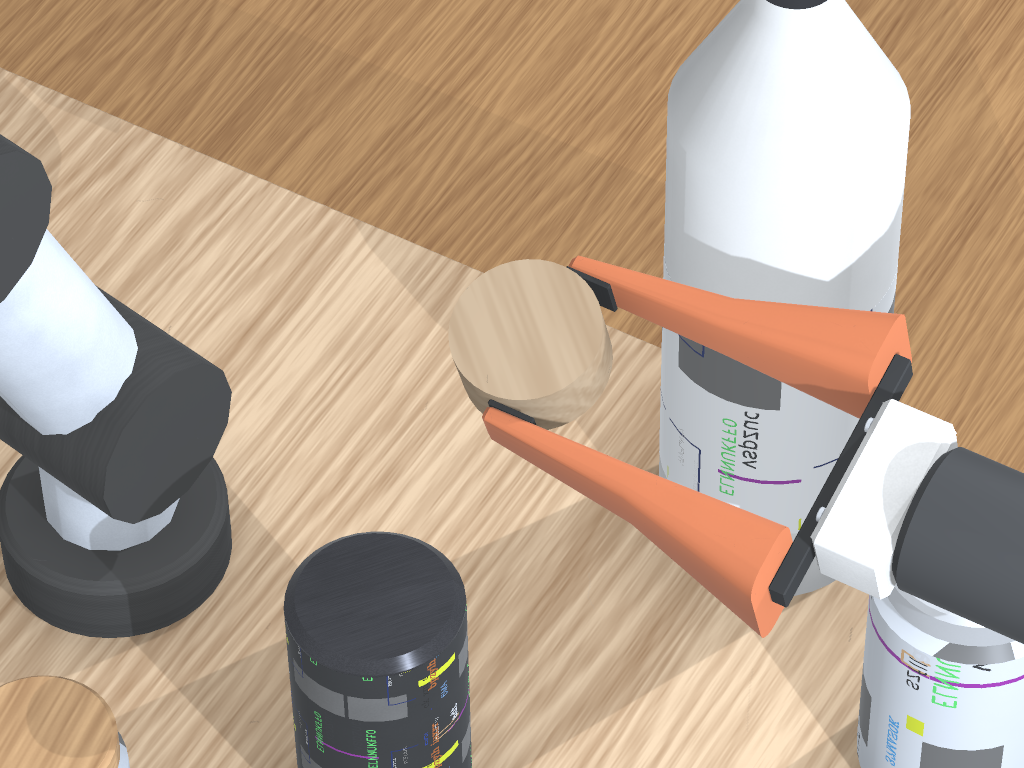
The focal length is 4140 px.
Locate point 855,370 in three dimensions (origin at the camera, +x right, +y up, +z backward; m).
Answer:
(0.109, 0.004, -1.314)

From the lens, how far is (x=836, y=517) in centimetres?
130.1

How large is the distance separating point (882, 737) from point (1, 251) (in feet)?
1.271

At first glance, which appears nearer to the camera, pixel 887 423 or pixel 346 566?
pixel 887 423

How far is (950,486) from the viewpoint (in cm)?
128.7

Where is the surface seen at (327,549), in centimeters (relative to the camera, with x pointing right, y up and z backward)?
(-6.7, -6.0, -150.7)

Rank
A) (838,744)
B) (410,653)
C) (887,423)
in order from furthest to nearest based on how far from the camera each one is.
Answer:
(838,744) > (410,653) > (887,423)

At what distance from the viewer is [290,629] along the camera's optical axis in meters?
1.488

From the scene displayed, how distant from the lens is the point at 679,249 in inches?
60.10

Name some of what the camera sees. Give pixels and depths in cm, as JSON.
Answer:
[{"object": "cylinder", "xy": [531, 341], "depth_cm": 134.4}]

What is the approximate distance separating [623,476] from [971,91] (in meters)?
1.399

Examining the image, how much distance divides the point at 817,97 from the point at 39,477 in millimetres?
376

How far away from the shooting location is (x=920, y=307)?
2.553m

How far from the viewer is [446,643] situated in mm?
1483

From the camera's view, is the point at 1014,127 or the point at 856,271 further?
the point at 1014,127

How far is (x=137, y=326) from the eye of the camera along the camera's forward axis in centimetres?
157.5

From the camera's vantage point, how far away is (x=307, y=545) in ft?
5.463

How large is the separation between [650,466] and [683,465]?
0.080 metres
